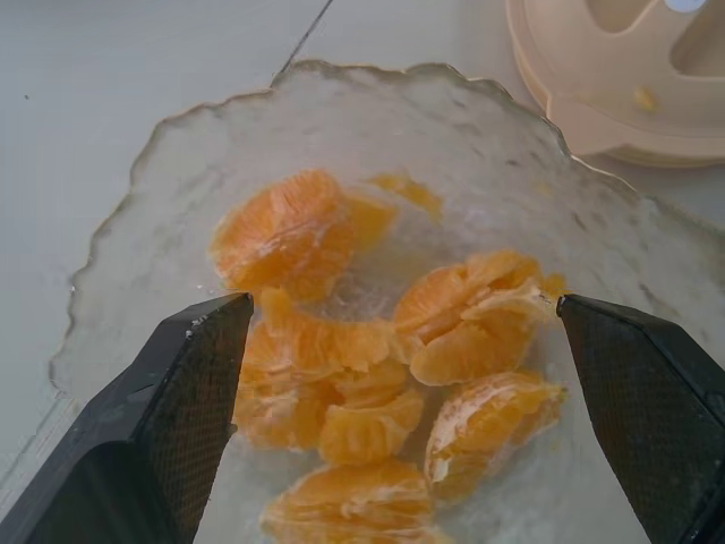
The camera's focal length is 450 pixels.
* **the orange segments at x=340, y=373/the surface at x=578, y=350 farther from lens:** the orange segments at x=340, y=373
* **measured depth of the surface at x=372, y=448:** 15cm
* **depth diff the surface at x=344, y=523 - the surface at x=179, y=479:** 9cm
* **the orange segments at x=340, y=373–the surface at x=179, y=479 distance:** 10cm
* **farthest of the surface at x=672, y=414 and the surface at x=611, y=91:** the surface at x=611, y=91
* **camera-to-surface at x=537, y=30 distance:** 16cm
